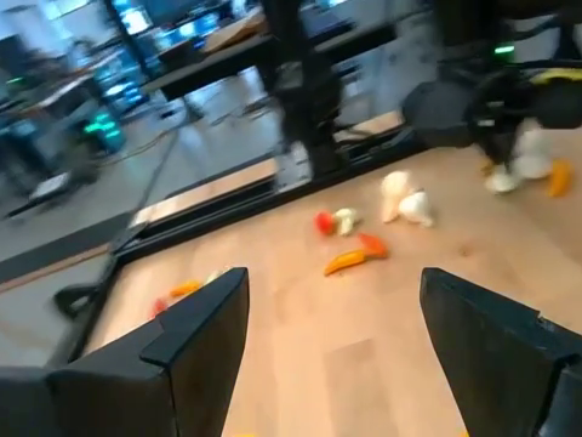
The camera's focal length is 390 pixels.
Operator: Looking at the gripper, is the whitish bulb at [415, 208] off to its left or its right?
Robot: To line up with the whitish bulb at [415, 208], the gripper must shift right.
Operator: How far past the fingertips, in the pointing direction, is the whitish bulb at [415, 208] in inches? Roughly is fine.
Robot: In the pointing direction, the distance still to close between the jaws and the whitish bulb at [415, 208] is 13 inches.
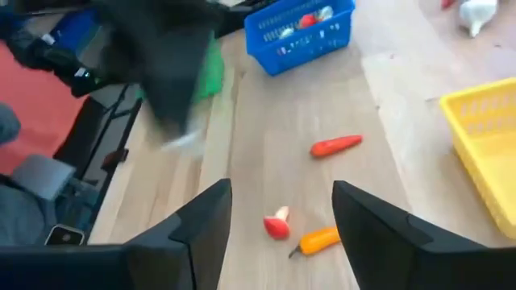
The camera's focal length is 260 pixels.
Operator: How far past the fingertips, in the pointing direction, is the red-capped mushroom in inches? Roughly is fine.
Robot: In the pointing direction, the distance still to close between the jaws and the red-capped mushroom is 4 inches.
